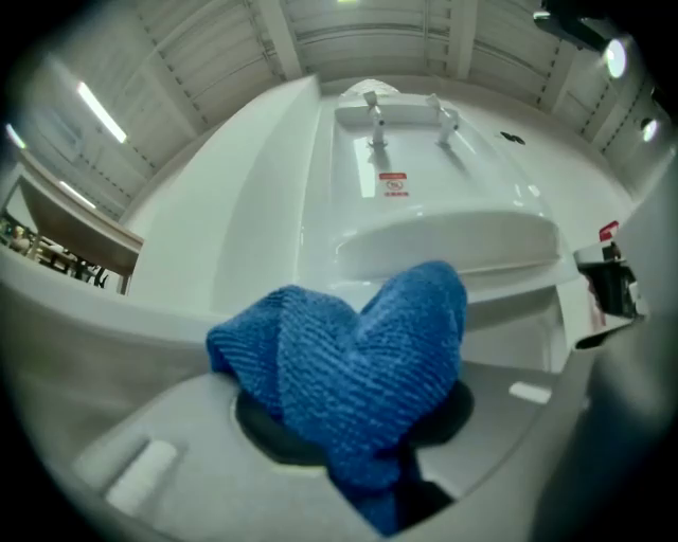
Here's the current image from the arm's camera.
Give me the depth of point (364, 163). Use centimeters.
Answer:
19.1 cm.
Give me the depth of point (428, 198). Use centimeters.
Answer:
15.7 cm.
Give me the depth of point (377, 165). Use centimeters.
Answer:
18.4 cm.
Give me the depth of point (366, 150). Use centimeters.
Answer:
20.1 cm.
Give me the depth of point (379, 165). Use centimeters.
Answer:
18.3 cm.
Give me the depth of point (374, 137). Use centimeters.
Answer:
20.3 cm.
